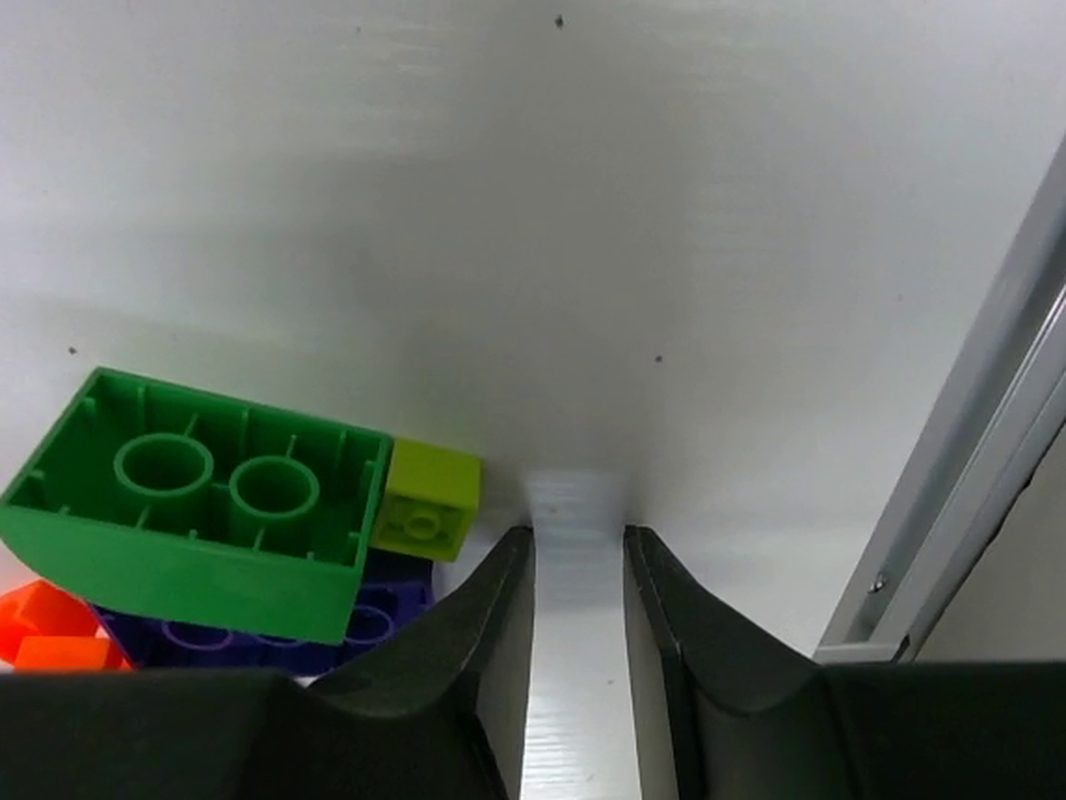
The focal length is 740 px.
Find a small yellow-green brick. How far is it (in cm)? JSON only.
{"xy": [425, 499], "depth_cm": 12.4}
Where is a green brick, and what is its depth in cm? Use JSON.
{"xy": [196, 503], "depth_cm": 10.8}
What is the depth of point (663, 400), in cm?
12.9
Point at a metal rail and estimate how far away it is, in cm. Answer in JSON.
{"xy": [1024, 354], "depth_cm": 14.6}
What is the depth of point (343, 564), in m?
0.109
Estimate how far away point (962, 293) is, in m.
0.119
